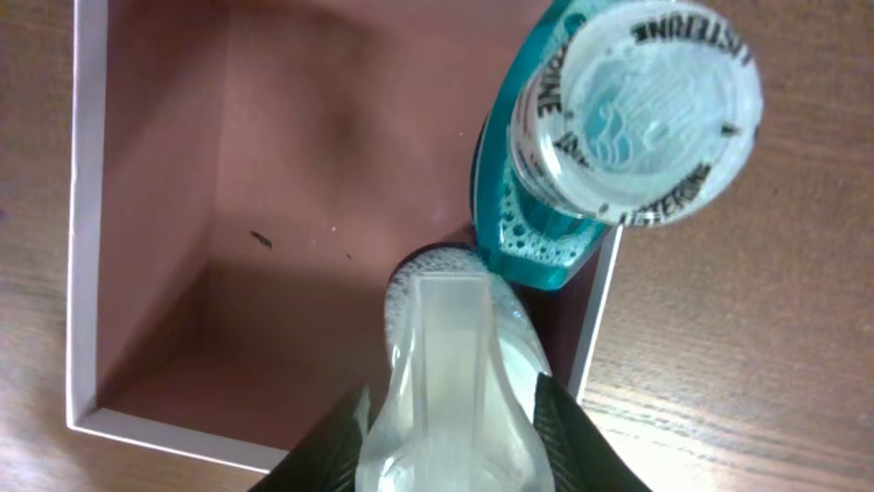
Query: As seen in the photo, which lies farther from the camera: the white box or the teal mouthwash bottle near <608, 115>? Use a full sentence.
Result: Of the two, the white box and the teal mouthwash bottle near <608, 115>, the farther is the white box.
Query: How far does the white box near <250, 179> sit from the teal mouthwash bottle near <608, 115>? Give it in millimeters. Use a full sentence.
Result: Measured point to point, the teal mouthwash bottle near <608, 115> and the white box near <250, 179> are 226 mm apart.
